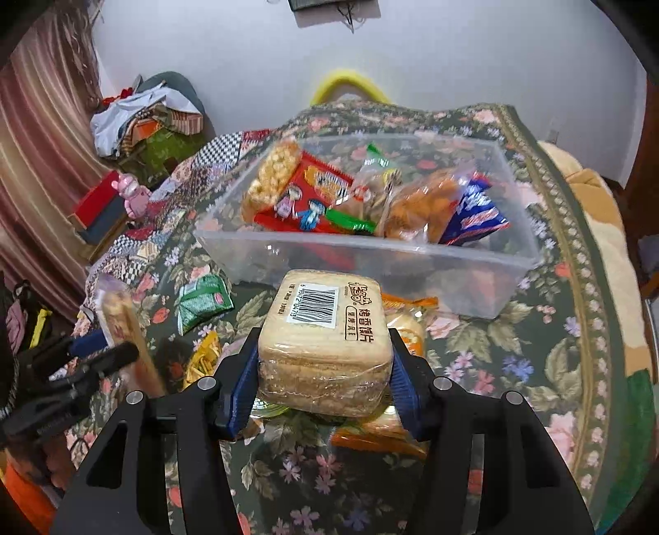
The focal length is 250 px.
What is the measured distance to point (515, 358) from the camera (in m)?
0.131

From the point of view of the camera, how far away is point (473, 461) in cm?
9.8

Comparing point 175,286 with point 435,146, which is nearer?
point 435,146

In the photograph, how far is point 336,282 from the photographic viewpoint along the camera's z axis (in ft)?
0.437

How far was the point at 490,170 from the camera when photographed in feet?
0.654

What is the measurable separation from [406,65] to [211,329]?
4.545 feet

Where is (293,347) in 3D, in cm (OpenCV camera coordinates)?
(-1.0, 2.7, 9.0)

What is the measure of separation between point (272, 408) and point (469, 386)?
12.9 cm

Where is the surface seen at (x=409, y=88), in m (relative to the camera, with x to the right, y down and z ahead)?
(0.451, -0.950, 1.001)

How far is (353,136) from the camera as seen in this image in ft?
0.781

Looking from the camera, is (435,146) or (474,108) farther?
(474,108)

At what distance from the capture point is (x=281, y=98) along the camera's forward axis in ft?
3.866

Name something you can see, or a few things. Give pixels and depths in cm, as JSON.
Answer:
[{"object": "squat tan biscuit pack", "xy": [325, 329], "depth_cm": 9.8}]

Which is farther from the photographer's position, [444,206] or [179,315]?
[179,315]

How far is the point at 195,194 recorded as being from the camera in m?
0.819

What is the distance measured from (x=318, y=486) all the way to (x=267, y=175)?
0.247 metres

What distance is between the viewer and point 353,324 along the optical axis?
0.340ft

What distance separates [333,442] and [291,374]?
70 millimetres
